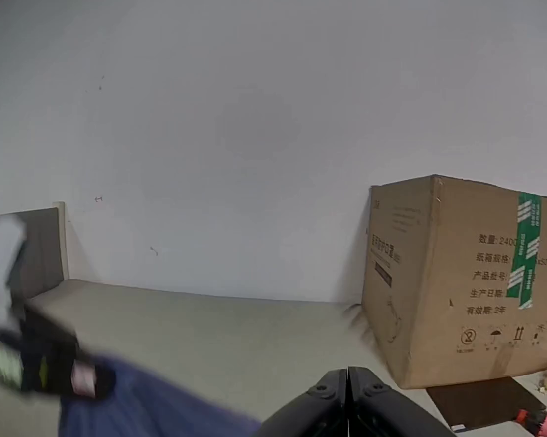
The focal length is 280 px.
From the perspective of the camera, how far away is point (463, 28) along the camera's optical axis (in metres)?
0.967

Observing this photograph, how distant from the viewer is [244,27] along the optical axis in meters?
1.116

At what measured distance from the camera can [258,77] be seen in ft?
3.682

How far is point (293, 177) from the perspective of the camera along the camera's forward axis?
1131 mm

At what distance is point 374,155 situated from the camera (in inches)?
42.61

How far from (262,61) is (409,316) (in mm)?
1119

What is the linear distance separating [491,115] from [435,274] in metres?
1.025

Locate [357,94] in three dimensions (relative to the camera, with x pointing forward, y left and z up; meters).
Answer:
(1.073, -0.321, 0.524)

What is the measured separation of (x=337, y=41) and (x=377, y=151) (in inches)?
20.69

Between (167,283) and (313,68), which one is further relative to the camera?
(167,283)

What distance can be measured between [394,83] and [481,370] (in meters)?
1.120

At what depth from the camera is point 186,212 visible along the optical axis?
119.7cm

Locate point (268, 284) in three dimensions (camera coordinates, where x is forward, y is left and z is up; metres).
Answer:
(1.172, 0.025, -0.274)

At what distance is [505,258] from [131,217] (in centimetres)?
140.2

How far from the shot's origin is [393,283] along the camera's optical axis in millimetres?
694

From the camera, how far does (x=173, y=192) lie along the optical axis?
1.200 metres

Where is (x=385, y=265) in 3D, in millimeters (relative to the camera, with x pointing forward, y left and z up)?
(795, -335, -142)

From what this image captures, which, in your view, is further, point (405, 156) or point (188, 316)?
point (405, 156)

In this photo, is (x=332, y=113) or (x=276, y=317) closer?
(x=276, y=317)

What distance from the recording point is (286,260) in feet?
3.794

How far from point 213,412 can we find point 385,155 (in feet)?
3.479
